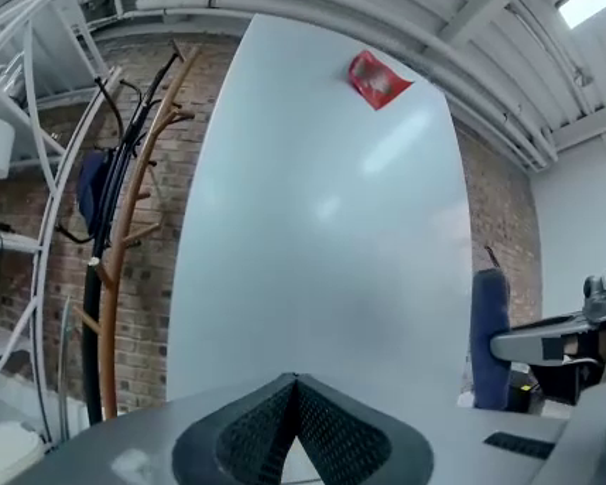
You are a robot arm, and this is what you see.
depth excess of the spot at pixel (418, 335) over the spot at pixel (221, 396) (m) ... 0.100
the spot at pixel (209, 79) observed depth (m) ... 0.990
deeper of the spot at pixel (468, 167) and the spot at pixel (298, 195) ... spot at pixel (468, 167)
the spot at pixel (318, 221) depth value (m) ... 0.284
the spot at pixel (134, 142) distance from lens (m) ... 0.577
